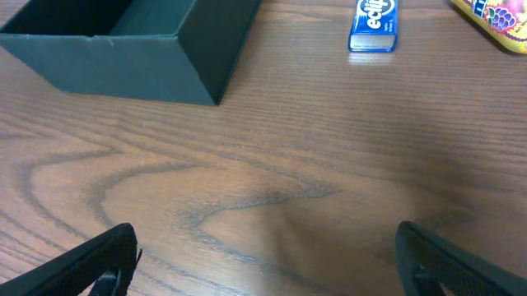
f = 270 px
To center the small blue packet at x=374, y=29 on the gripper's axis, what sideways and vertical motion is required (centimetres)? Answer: right: 9.4 / up: 6.9
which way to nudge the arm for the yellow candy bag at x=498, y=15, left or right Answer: right
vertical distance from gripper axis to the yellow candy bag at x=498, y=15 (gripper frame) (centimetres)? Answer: up: 7.9
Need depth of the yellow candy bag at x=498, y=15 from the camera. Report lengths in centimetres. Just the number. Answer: 20.1
